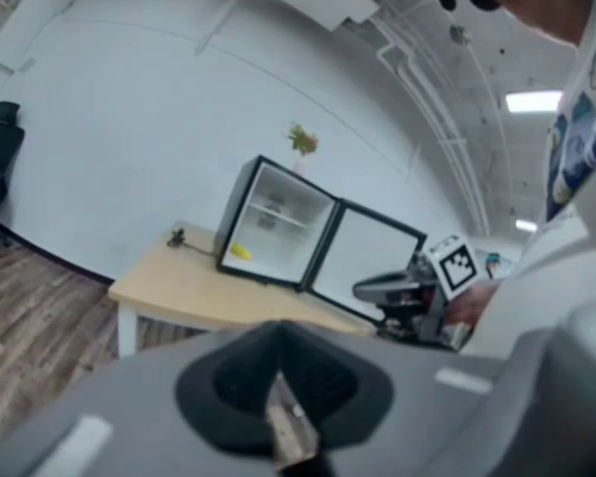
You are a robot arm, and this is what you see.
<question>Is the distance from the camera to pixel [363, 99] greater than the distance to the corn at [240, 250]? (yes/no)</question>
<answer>yes</answer>
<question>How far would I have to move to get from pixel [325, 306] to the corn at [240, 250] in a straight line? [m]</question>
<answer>0.473</answer>
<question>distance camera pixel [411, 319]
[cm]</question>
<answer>26.1</answer>
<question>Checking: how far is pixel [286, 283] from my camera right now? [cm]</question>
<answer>81.0</answer>
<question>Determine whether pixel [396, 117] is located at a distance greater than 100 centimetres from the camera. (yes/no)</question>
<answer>yes</answer>
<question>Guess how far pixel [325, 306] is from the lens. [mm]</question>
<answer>822</answer>
